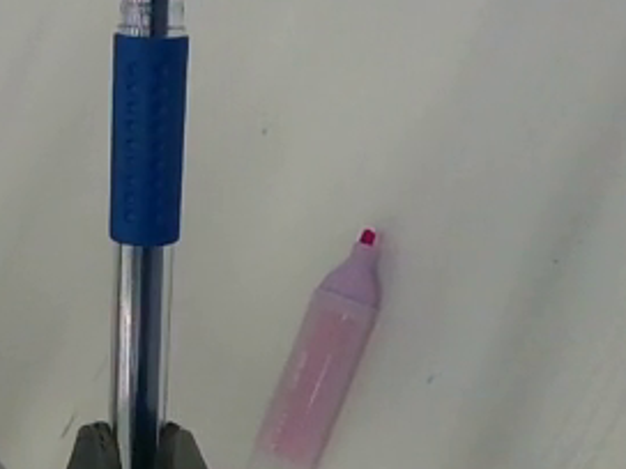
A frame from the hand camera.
Input: In the actual world, the spot at (212, 382) is how far from the spot at (498, 346) (cm)?
Output: 11.6
Input: In the actual world, the spot at (176, 37) is how far from the spot at (318, 208) (cm)?
Output: 22.5
Input: In the actual world, the spot at (288, 267) is how far from the spot at (258, 362) (cm)?
Output: 3.8
Input: Is the spot at (498, 346) less than 70 cm out from the lens?
Output: Yes
